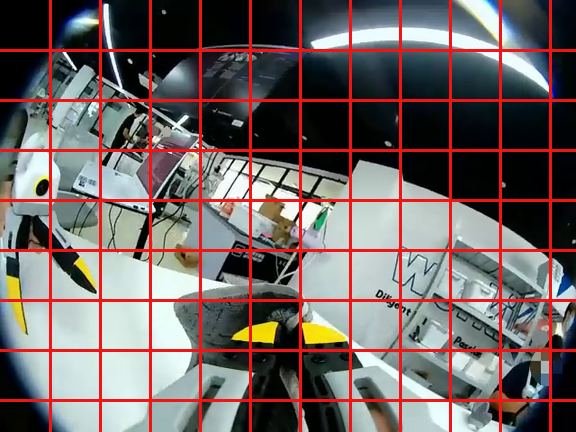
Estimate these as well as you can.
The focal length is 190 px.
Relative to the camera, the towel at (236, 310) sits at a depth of 0.14m.
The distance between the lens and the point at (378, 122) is 2.08m.
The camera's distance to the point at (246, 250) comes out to 2.18m.
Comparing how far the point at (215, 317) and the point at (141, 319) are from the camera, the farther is the point at (141, 319).
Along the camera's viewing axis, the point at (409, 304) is 2.01m out.
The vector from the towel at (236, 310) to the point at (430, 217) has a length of 2.96m.
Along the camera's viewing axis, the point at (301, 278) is 2.77m out.
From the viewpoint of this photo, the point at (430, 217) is 2.19m away.
